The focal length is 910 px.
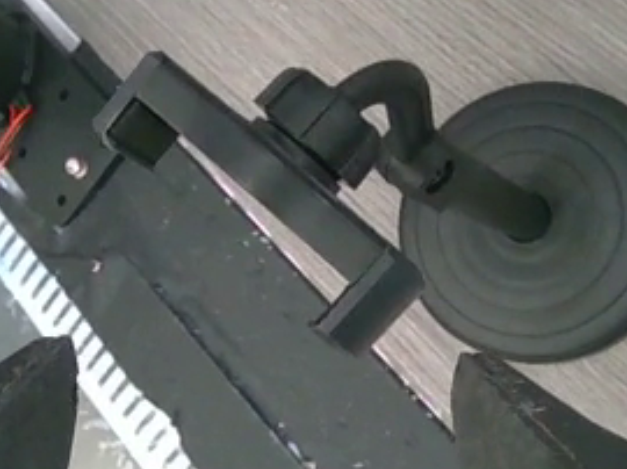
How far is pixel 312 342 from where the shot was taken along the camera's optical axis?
40.9 centimetres

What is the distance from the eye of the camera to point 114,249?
0.460 metres

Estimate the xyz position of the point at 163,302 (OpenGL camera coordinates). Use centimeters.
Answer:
(-7.4, -3.4, -44.3)

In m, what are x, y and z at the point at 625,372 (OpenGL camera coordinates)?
(0.119, -0.053, -0.350)

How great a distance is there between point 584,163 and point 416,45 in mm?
95

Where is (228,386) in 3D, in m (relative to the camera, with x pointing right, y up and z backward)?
(-0.040, -0.071, -0.422)

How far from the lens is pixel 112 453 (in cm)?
44.9

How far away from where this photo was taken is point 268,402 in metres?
0.415

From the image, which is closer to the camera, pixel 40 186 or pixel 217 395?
pixel 217 395

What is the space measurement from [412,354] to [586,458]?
0.966ft

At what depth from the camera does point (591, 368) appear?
0.356 metres

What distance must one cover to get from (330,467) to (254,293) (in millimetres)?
87

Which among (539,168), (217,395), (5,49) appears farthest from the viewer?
(5,49)

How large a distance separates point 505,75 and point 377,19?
0.065 meters

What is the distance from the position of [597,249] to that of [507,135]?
5.7cm

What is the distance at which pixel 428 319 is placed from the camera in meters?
0.386

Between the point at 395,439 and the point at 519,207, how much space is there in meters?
0.126

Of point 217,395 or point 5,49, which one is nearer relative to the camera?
point 217,395

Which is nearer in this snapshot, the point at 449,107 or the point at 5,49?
the point at 449,107

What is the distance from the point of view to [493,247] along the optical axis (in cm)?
36.0

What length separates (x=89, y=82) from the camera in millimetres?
474

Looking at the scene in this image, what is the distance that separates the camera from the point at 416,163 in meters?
0.231

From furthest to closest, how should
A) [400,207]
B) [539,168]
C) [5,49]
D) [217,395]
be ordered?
[5,49], [217,395], [400,207], [539,168]
